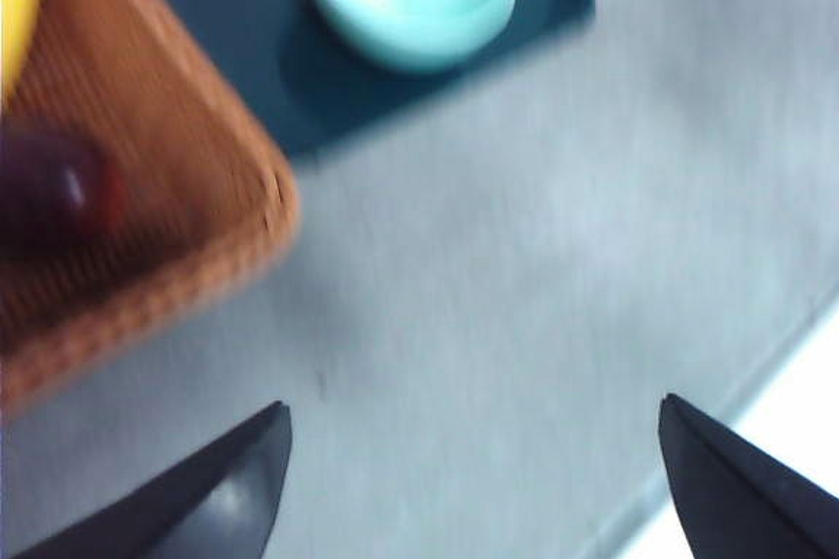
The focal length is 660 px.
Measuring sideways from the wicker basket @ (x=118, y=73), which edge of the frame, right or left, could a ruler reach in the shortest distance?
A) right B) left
B
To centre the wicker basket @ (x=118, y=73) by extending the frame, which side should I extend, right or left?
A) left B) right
A
